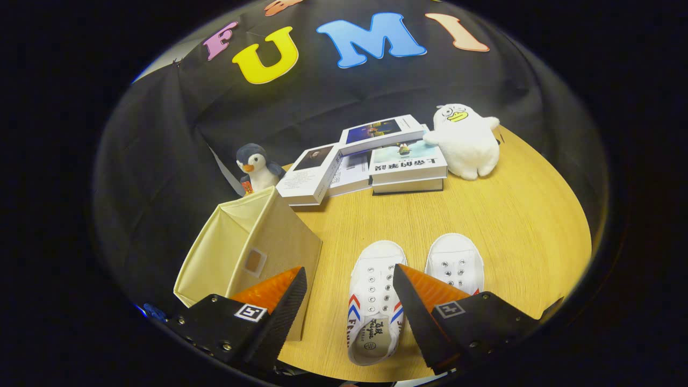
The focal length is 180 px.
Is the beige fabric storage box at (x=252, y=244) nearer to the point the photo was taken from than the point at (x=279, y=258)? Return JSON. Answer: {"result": true}
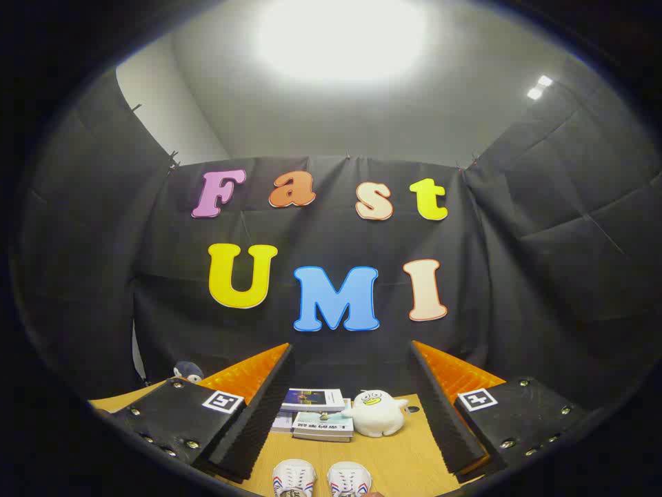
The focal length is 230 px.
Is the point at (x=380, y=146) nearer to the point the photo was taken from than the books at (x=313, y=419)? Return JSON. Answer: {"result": false}
